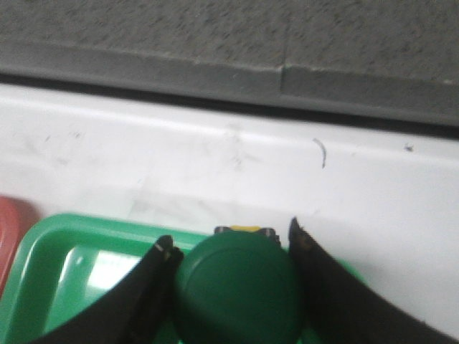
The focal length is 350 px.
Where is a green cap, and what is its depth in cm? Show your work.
Position in the image: (238, 287)
Endpoints: (175, 287), (299, 287)
Size in pixels = 299 - 175 = 124 px
Physical size ≈ 3.4 cm
Depth = focal length × physical size / size in pixels = 350 × 3.4 / 124 = 9.6 cm
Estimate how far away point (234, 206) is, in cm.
29.5
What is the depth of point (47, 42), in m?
0.25
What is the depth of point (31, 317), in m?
0.27
